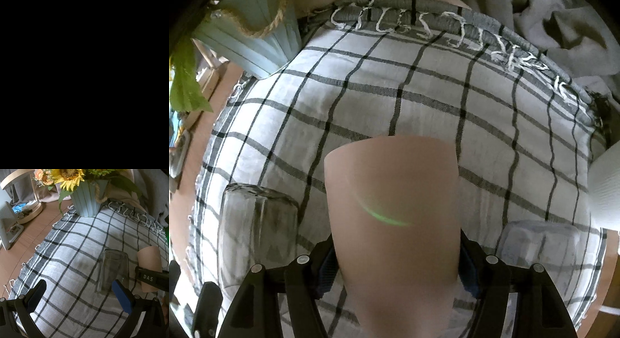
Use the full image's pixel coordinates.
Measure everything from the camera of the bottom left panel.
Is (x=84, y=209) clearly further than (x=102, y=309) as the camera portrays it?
Yes

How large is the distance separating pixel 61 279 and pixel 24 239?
0.781 feet

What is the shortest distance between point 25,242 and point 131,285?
387 mm

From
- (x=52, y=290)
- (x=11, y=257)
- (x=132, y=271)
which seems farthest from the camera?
(x=11, y=257)

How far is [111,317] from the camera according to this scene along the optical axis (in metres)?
0.137

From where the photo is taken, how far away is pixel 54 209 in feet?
1.143

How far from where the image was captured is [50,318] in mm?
135

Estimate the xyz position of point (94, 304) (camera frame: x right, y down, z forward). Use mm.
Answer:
(25, 118, 156)

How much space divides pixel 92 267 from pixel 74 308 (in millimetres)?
109

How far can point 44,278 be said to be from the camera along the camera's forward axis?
0.184 m

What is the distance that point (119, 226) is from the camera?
268mm

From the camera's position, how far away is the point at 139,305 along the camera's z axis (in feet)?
0.162

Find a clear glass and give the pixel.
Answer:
(113, 270)

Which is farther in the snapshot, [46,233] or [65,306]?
[46,233]

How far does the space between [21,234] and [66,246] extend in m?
0.253

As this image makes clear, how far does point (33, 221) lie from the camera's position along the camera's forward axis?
1.019 feet

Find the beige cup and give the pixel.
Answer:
(148, 260)

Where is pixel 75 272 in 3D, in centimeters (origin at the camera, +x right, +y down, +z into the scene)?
(-2.3, 4.7, 19.2)

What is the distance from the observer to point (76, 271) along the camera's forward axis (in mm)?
193
